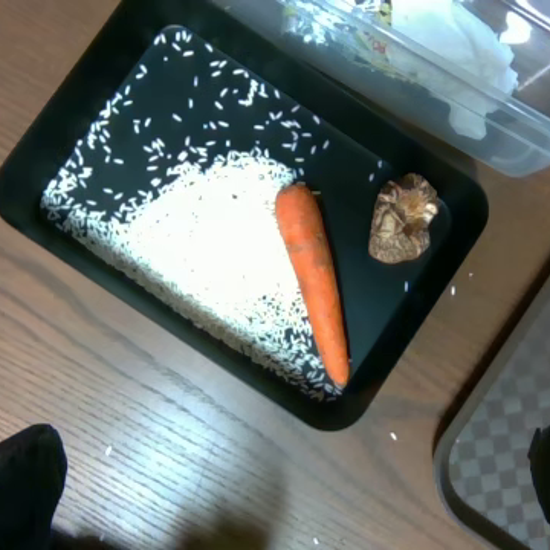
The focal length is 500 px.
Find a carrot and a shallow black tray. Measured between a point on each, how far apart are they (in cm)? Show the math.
Carrot: at (295, 208), depth ≈ 32.5 cm
Shallow black tray: at (384, 310), depth ≈ 34.6 cm
Gap in the image plane ≈ 9.2 cm
Depth gap = 34.6 - 32.5 = 2.1 cm
Straight-line distance = sqrt(gap in the image plane^2 + depth gap^2) = sqrt(9.2^2 + 2.1^2) = 9.4 cm
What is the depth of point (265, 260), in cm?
34.6
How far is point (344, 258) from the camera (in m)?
0.347
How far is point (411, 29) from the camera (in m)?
0.335
